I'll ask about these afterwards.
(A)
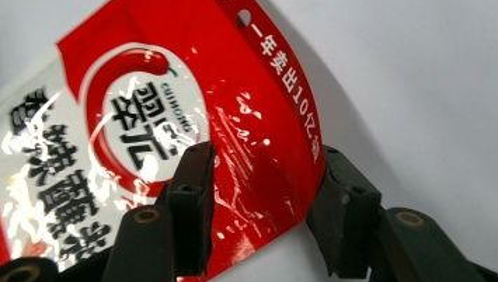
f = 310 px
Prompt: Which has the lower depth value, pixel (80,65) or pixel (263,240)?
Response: Should be pixel (263,240).

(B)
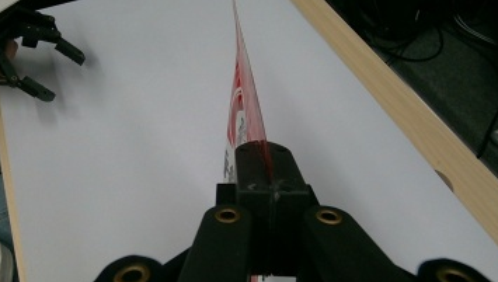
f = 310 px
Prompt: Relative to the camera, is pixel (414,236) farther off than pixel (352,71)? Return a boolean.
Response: False

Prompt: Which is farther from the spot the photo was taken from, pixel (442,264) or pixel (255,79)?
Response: It would be pixel (255,79).

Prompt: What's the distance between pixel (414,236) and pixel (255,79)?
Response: Around 30 centimetres.

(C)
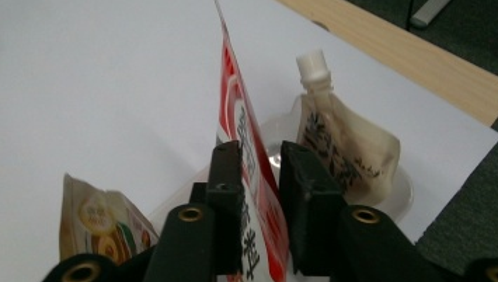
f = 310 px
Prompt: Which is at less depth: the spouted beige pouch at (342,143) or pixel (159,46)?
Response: the spouted beige pouch at (342,143)

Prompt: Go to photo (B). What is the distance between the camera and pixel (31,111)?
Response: That's 42 centimetres.

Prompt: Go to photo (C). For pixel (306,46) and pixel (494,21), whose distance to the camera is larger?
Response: It would be pixel (494,21).

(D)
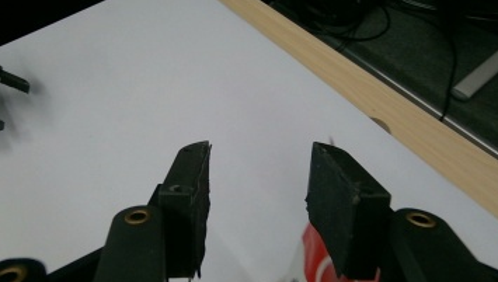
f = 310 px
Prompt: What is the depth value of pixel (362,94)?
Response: Roughly 49 centimetres from the viewpoint.

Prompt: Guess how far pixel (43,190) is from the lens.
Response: Maybe 39 centimetres.

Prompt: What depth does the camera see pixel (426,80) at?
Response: I'd estimate 141 centimetres.

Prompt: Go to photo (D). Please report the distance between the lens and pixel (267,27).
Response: Its depth is about 58 centimetres.

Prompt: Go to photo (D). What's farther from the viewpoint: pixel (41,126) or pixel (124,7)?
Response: pixel (124,7)

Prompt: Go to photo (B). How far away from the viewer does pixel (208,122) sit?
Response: About 43 centimetres.

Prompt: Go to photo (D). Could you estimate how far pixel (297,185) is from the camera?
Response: It's 39 centimetres away.

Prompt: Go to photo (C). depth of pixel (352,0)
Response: Depth: 146 centimetres.

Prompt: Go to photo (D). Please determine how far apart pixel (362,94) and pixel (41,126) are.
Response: 50 centimetres or so.

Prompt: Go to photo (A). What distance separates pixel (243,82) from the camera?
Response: 13 centimetres from the camera.

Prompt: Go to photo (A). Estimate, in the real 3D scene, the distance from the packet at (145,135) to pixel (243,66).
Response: roughly 6 centimetres

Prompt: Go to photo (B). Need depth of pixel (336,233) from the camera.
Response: Maybe 7 centimetres.

